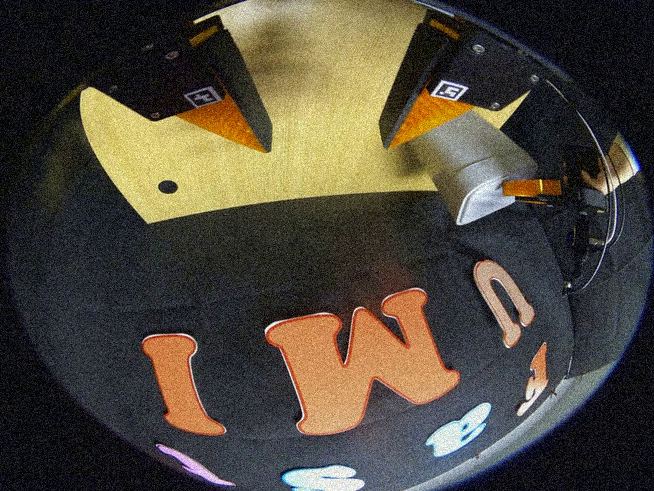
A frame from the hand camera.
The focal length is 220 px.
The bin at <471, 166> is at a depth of 33.7 centimetres.
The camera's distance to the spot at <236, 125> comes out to 9.9 centimetres.
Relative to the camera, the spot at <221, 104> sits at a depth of 7.7 centimetres.
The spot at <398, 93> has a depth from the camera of 8.9 centimetres.
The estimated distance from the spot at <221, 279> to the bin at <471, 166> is 61.2 centimetres.
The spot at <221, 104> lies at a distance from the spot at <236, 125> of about 2.2 centimetres.
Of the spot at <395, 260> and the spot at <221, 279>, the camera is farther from the spot at <395, 260>.
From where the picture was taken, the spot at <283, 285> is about 48.3 centimetres away.
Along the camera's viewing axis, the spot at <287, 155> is 50.9 centimetres out.
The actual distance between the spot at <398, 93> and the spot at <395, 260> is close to 51.3 centimetres.
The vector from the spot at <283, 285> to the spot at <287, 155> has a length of 36.1 centimetres.
